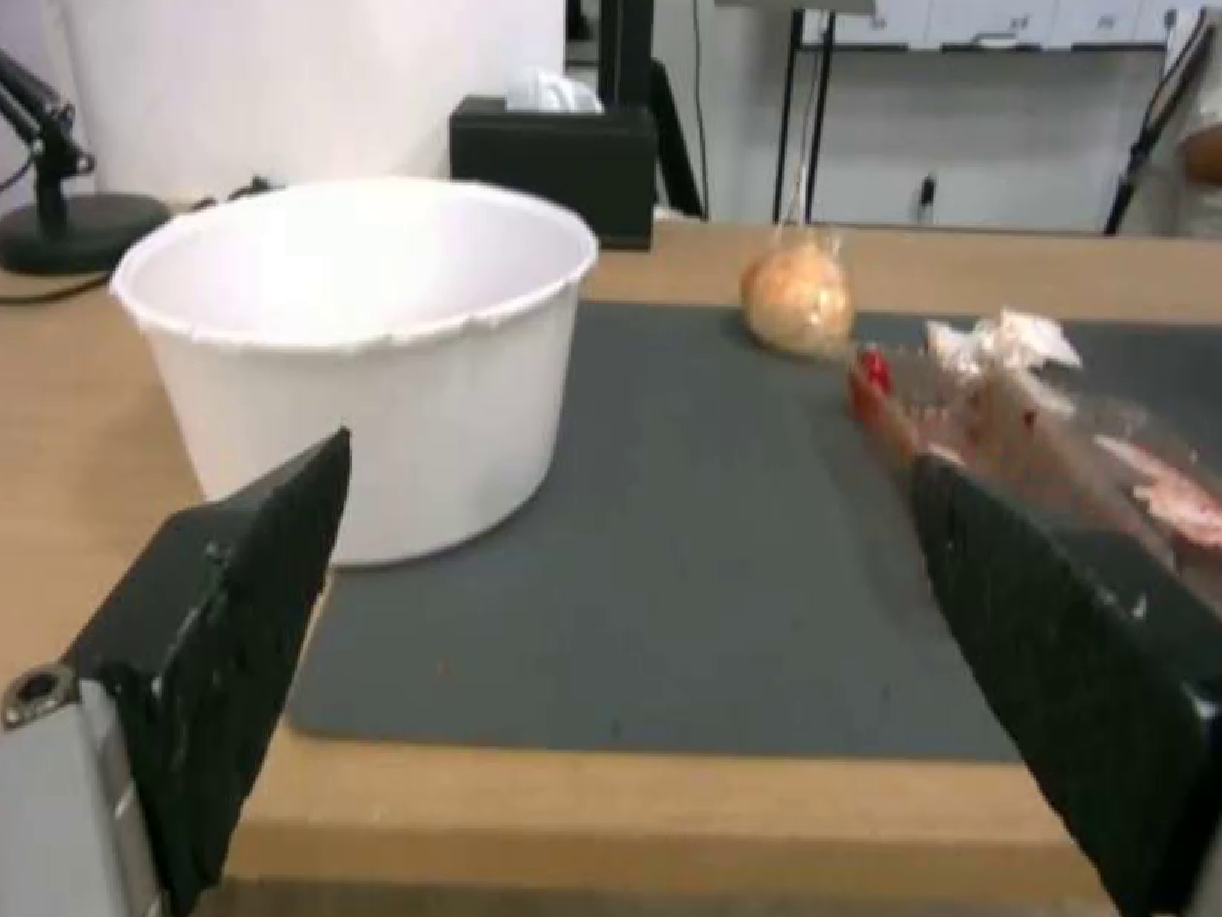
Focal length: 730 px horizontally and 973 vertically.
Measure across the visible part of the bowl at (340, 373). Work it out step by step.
Physical size ≈ 18.0 cm
Opposite edges: (164, 387), (570, 356)
Apparent size = √((570 − 164)² + (387 − 356)²) = 407 px
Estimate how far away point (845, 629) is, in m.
0.307
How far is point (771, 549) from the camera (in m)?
0.349
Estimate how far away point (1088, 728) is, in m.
0.084
